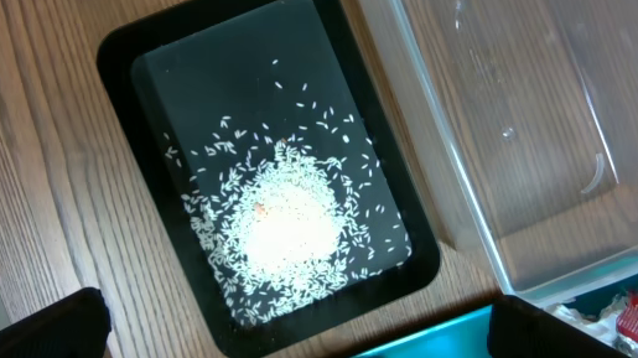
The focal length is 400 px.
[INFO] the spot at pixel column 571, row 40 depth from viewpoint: 36 cm
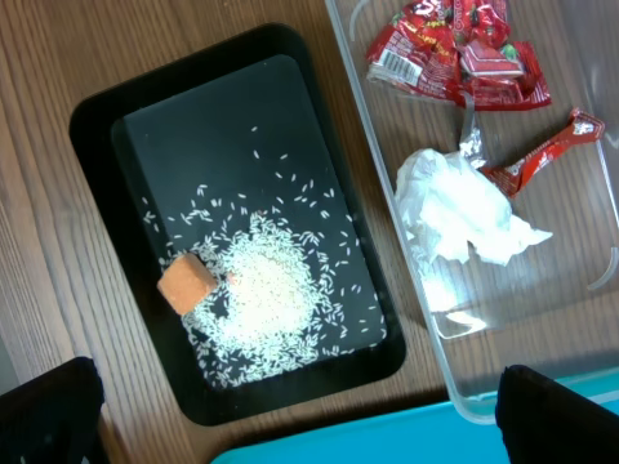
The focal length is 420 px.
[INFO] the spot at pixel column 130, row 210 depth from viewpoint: 34 cm
